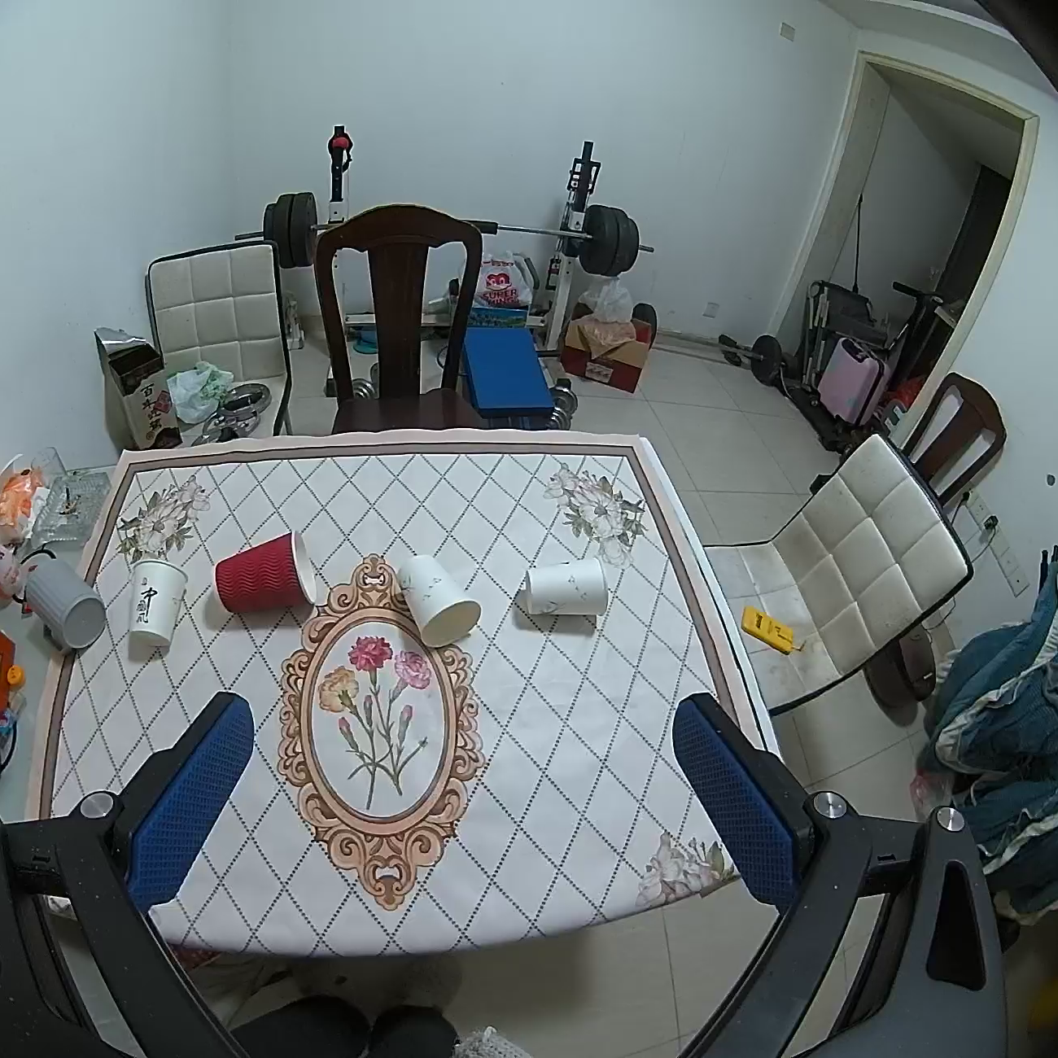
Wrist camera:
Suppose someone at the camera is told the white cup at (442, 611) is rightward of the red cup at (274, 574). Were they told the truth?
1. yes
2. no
1.

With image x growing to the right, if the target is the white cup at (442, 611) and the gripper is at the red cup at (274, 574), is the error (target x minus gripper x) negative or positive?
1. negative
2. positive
2.

